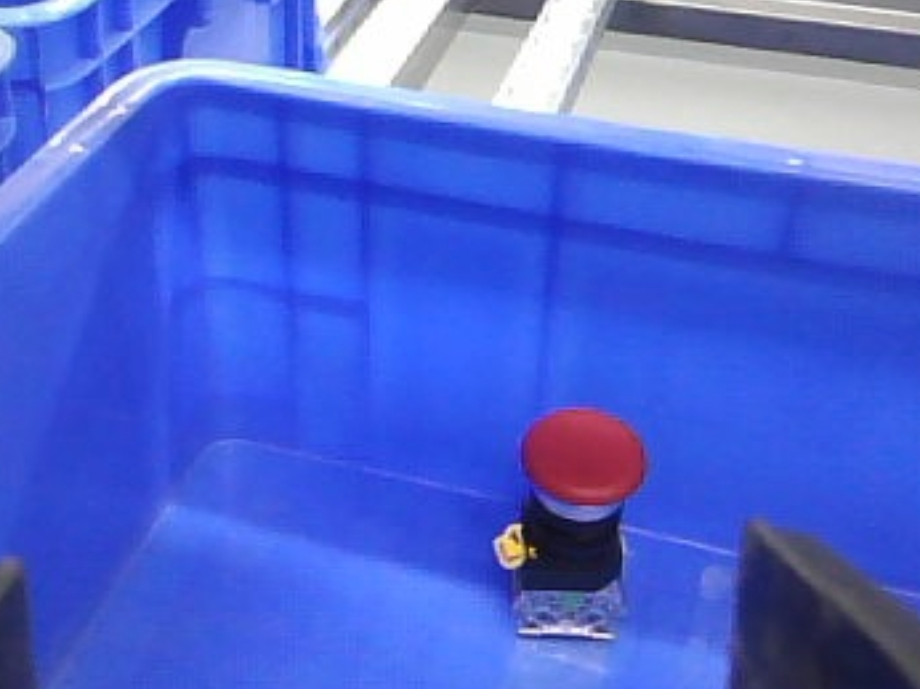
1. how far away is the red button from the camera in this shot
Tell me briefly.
The camera depth at the red button is 39.0 cm.
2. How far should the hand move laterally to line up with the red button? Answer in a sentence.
The left-right offset of the red button with respect to the end effector is 6.6 cm to the right.
